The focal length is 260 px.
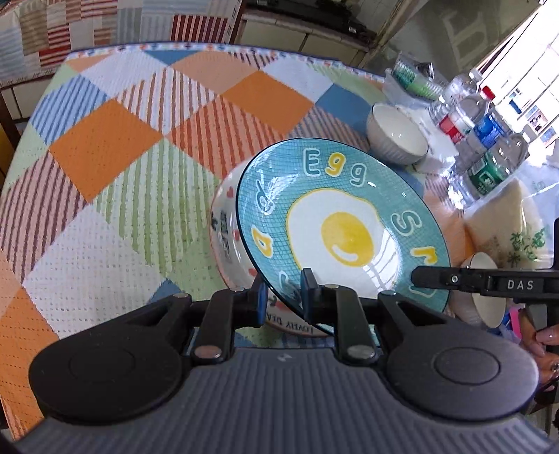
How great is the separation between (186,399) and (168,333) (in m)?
0.027

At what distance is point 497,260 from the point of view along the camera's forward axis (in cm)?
32.2

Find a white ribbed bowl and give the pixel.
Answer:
(397, 139)

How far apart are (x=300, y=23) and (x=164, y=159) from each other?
46.45 inches

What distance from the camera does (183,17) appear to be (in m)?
0.826

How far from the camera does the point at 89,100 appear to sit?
277 mm

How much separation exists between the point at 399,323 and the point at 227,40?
4.290ft

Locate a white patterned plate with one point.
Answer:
[227, 240]

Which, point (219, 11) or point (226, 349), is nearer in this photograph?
point (226, 349)

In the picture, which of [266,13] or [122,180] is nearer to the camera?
[122,180]

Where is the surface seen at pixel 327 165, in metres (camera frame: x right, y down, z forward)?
(0.040, -0.046, 0.232)

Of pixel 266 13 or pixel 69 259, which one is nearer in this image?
pixel 69 259

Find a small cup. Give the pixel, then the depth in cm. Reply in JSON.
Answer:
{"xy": [489, 309], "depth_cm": 26.6}

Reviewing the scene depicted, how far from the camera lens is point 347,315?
0.078 m

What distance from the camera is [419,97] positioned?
48.4 centimetres

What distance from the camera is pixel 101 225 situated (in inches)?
8.50

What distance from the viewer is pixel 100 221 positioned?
21.7 cm

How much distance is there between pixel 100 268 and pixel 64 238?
56 millimetres

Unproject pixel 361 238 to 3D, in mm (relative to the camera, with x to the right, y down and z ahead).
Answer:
(66, 18, 212)

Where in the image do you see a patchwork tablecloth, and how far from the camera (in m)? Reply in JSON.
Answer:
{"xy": [140, 167], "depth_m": 0.260}

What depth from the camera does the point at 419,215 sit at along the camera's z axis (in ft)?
0.753
